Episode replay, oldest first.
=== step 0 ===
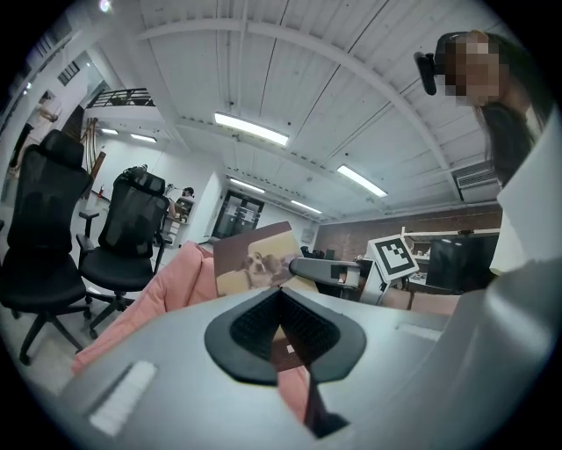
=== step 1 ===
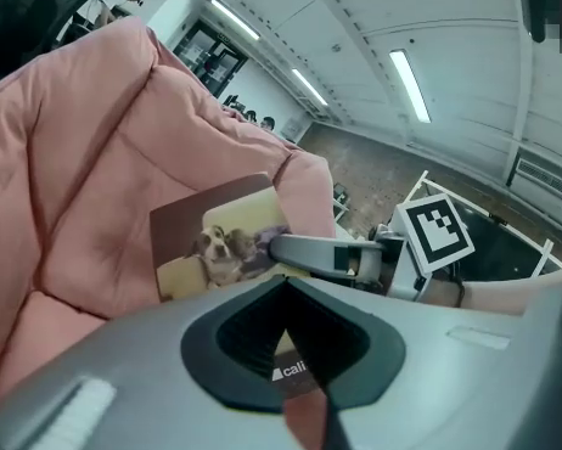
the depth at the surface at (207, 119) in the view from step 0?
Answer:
Approx. 7.3 ft
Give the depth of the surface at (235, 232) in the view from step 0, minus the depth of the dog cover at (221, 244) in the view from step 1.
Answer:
16.0 ft
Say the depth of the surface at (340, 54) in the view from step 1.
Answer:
Approx. 7.5 ft
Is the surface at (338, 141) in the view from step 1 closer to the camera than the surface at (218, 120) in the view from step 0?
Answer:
No
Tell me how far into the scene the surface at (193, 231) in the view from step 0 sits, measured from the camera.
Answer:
Approx. 11.6 ft
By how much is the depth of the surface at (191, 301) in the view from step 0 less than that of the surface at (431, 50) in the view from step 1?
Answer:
2.2 ft
